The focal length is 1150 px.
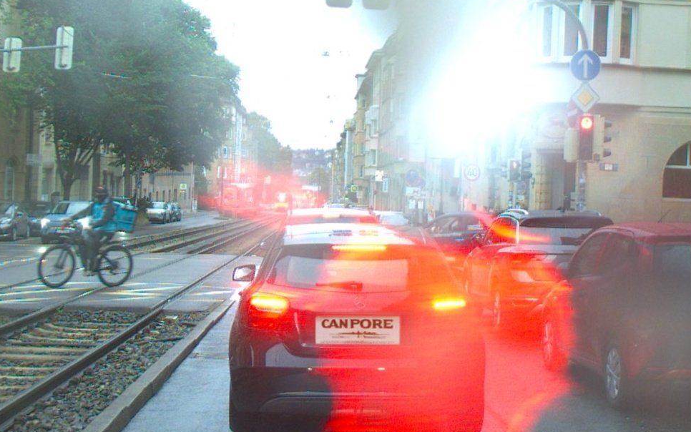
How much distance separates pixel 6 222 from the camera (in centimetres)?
4392

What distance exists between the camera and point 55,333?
1499 centimetres

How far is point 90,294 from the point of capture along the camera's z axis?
19.0m

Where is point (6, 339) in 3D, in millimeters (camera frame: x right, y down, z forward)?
(-4027, 1392, 13730)

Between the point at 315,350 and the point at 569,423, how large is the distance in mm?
2260

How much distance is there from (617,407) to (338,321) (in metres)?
2.84

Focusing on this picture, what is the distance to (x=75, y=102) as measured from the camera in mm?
54664

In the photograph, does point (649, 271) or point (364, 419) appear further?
point (649, 271)

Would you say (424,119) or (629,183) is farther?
(424,119)

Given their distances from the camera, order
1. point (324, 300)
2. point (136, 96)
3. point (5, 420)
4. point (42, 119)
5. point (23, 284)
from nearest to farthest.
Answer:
point (324, 300)
point (5, 420)
point (23, 284)
point (136, 96)
point (42, 119)

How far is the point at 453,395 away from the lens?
24.7ft

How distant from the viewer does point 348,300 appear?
24.9ft

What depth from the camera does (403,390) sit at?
7.55 metres

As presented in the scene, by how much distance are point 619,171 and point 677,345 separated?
26.1 metres

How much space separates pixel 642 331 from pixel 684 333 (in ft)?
1.11

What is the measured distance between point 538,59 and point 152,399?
27.5 meters

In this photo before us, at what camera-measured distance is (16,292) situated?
61.5 ft

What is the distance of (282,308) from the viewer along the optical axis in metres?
7.64

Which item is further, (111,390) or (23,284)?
(23,284)

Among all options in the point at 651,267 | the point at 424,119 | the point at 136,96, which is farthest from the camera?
the point at 424,119

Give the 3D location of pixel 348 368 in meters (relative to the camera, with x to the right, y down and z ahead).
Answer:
(0.02, 0.95, 7.54)

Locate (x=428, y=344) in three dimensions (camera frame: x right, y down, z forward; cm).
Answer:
(55, 81, 761)

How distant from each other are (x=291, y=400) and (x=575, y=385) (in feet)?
12.6
